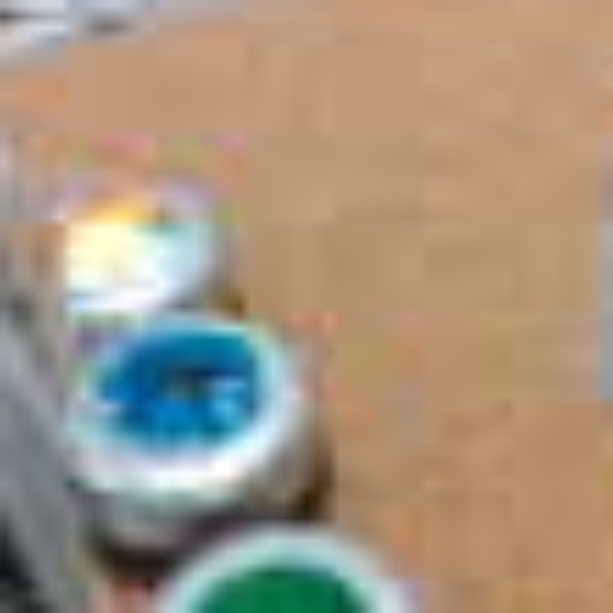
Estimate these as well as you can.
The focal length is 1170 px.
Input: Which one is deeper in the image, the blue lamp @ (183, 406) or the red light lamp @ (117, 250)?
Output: red light lamp
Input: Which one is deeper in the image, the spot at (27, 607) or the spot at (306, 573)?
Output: spot at (27, 607)
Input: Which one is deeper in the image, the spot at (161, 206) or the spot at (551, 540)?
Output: spot at (161, 206)
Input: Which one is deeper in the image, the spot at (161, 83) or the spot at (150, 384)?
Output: spot at (161, 83)
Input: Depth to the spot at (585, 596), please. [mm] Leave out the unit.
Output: 285
